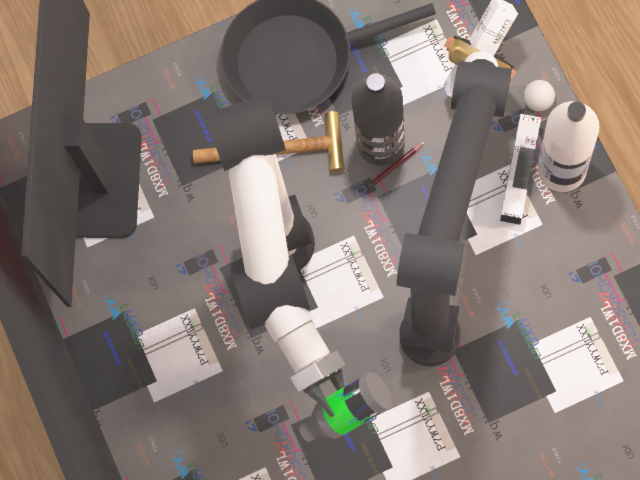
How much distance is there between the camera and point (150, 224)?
3061 millimetres

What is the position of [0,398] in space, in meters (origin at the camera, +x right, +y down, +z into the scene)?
(-0.711, 0.353, 3.720)

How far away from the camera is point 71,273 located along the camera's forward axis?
113.50 inches

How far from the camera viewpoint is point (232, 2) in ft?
12.940

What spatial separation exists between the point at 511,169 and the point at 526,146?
2.02 inches

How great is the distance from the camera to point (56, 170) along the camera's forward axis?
2765 mm

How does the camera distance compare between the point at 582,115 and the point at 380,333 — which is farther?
the point at 380,333

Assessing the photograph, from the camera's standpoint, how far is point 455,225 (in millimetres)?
2530

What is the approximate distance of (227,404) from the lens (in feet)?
9.717

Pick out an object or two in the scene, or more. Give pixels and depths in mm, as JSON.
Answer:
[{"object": "hammer", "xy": [301, 145], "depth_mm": 3058}, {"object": "bottle", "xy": [348, 408], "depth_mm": 2591}]

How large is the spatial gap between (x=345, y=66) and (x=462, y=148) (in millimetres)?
507

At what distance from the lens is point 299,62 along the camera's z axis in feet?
10.251

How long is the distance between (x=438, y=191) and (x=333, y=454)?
0.593 metres

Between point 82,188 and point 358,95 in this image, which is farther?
point 82,188

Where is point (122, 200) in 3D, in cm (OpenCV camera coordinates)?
(-36.2, -7.2, 306.7)

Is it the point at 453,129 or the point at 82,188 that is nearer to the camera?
the point at 453,129

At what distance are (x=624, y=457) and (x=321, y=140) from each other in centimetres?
78.3

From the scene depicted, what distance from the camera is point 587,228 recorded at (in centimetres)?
300.7
